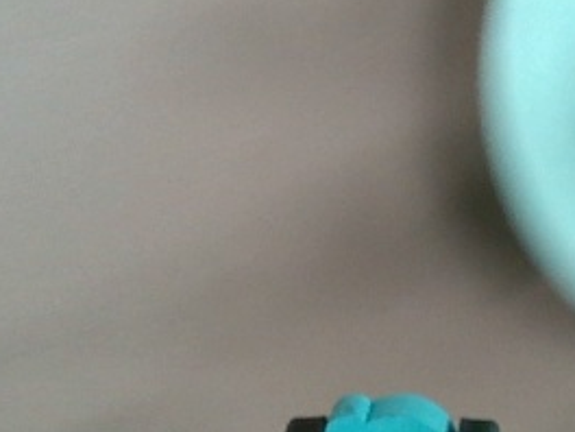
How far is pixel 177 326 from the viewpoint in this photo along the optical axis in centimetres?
26.9

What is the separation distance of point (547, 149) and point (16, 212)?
0.156 meters

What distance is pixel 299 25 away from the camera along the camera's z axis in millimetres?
247

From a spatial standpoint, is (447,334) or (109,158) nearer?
(109,158)

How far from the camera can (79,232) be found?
0.260 metres

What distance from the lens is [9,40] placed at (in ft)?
0.805

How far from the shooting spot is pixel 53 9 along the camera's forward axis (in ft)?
0.799

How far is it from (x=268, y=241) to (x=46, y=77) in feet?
0.255

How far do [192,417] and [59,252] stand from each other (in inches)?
2.60

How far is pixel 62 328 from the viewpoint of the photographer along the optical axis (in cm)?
26.7

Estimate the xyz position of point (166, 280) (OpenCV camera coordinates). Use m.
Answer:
(-0.035, 0.019, 0.265)

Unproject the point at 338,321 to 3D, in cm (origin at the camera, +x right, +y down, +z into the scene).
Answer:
(1.7, 3.3, 27.2)

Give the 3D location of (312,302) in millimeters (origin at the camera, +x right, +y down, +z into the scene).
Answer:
(9, 27, 270)

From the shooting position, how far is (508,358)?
0.280 metres

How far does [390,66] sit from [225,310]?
9.0cm

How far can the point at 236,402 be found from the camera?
0.910ft

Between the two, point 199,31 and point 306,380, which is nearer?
point 199,31

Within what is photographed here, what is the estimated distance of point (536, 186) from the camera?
245 millimetres

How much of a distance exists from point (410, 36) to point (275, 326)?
9.9 cm

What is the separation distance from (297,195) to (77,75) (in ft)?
0.231
